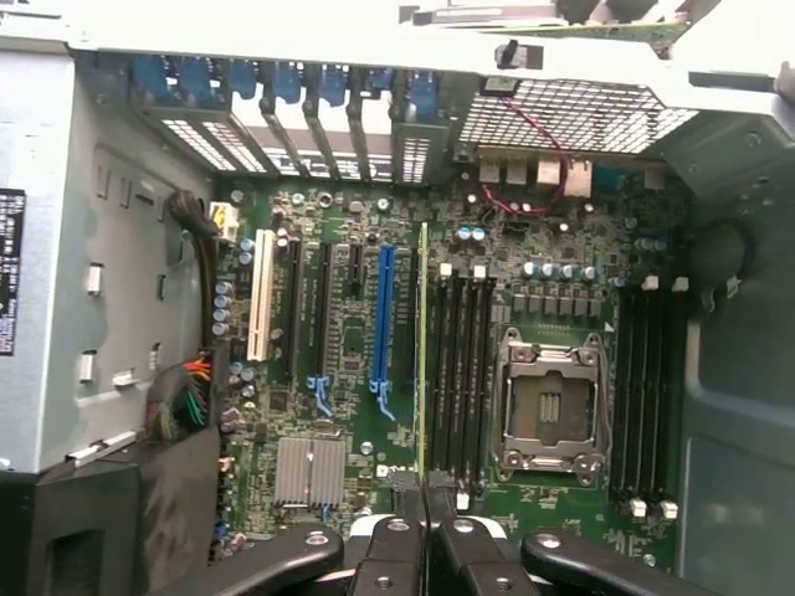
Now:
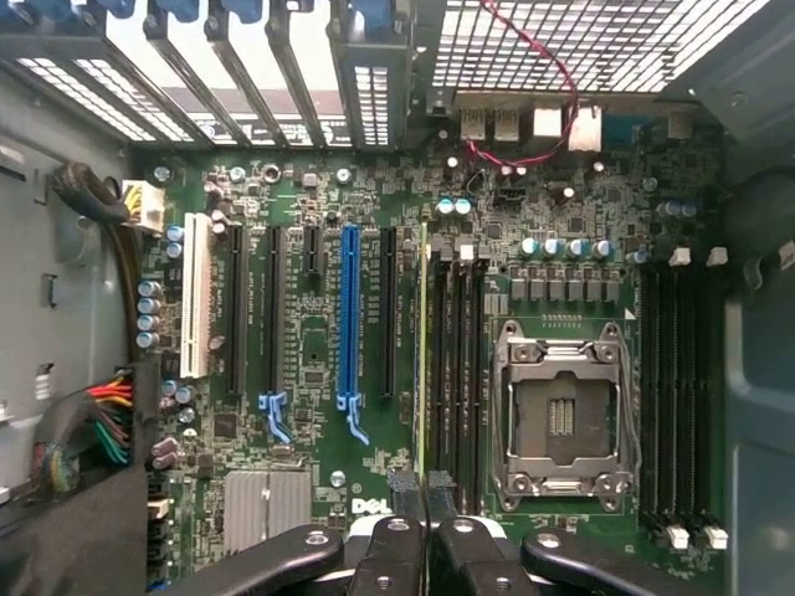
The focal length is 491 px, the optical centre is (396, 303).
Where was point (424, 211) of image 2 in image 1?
[446, 236]
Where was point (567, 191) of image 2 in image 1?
[562, 226]
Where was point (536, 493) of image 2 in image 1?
[525, 467]
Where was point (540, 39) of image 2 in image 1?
[544, 117]
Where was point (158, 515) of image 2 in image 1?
[223, 469]
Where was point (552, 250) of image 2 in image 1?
[548, 272]
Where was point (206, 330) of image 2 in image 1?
[268, 324]
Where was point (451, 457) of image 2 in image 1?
[459, 435]
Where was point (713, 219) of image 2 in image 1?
[681, 253]
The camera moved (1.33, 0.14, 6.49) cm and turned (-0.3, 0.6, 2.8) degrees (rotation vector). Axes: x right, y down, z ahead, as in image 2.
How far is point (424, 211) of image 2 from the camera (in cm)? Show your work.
In image 1: (446, 236)
Lens distortion: small
Without the rotation = (446, 236) rotated by (0.3, -0.6, -2.8) degrees = (437, 231)
Parallax in y = 231 − 211 = 20 px
Pixels from centre = 231 − 303 = -72 px
Depth = (focal length × move down − pixels from centre × move ahead) ÷ parallax = (491 × 0.14 − (-72) × 6.49) ÷ 20 = (68.74 − (-467.28)) ÷ 20 = 536.02 ÷ 20 = 26.8 cm
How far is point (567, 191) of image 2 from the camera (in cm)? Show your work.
In image 1: (562, 226)
Lens distortion: small
Without the rotation = (562, 226) rotated by (0.3, -0.6, -2.8) degrees = (552, 216)
Parallax in y = 216 − 191 = 25 px
Pixels from centre = 216 − 303 = -87 px
Depth = (focal length × move down − pixels from centre × move ahead) ÷ parallax = (491 × 0.14 − (-87) × 6.49) ÷ 25 = (68.74 − (-564.63)) ÷ 25 = 633.37 ÷ 25 = 25.3 cm
